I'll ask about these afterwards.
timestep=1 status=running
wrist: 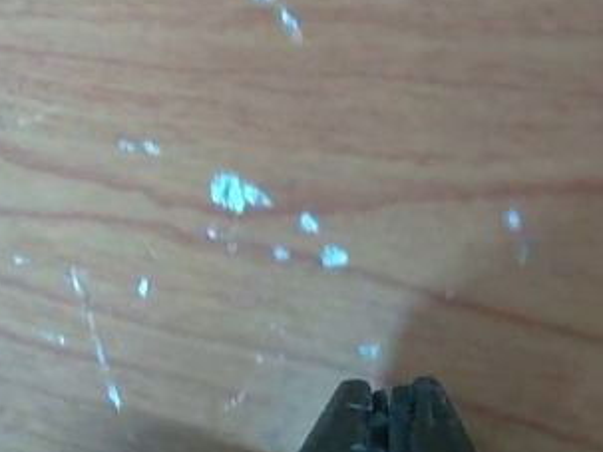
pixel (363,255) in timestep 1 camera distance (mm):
101
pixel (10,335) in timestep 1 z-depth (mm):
130
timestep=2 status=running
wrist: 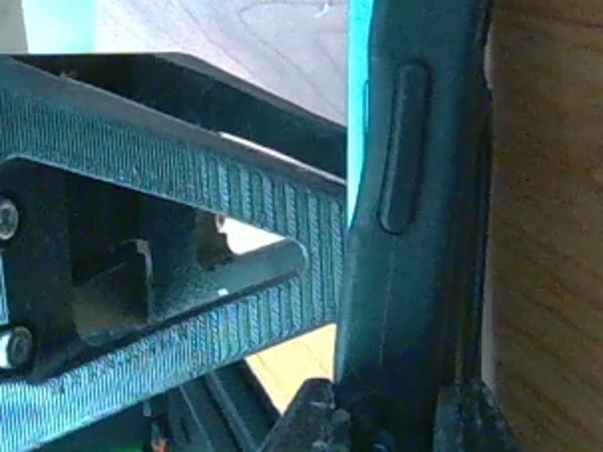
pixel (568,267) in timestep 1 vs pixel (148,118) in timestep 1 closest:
pixel (568,267) in timestep 1
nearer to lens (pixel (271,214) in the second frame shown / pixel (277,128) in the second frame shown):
pixel (271,214) in the second frame shown
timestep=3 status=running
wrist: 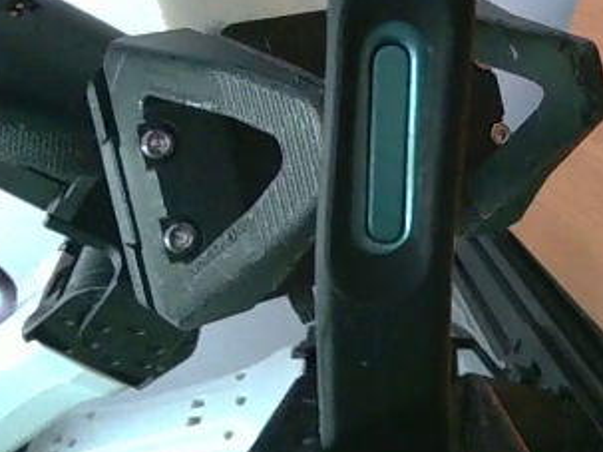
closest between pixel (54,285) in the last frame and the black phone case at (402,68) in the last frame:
black phone case at (402,68) in the last frame
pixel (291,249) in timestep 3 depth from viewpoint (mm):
147
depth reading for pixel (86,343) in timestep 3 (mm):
340
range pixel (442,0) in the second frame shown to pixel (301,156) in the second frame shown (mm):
96
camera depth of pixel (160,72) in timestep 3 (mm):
161
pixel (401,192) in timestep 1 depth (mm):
98
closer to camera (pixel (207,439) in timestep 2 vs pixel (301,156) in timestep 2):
pixel (301,156) in timestep 2
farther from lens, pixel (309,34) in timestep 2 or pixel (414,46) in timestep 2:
pixel (309,34) in timestep 2
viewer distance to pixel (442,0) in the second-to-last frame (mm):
77
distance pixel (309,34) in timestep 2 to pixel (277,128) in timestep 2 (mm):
61
